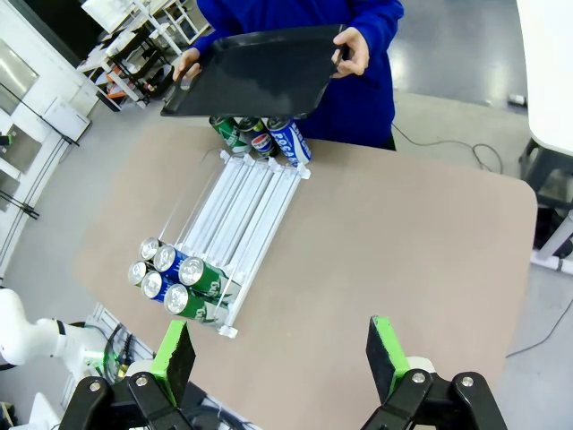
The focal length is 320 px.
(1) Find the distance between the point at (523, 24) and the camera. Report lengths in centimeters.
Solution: 66.0 cm
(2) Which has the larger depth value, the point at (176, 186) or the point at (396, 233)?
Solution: the point at (176, 186)
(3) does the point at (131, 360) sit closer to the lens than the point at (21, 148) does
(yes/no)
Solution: yes
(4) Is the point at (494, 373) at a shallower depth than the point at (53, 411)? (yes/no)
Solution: yes
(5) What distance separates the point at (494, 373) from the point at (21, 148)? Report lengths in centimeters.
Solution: 436.4 cm
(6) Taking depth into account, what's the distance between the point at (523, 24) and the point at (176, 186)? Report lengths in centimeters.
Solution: 114.5 cm
